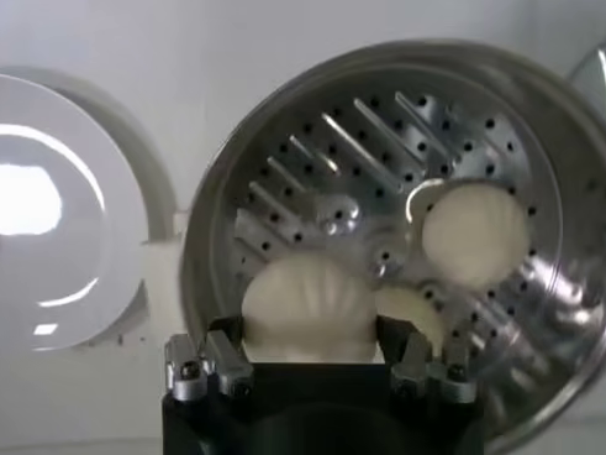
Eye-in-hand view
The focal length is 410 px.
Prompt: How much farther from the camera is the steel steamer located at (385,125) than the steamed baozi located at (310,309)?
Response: 9.1 centimeters

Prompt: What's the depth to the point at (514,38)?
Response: 42.6 centimeters

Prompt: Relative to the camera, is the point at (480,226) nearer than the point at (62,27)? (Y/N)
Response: Y

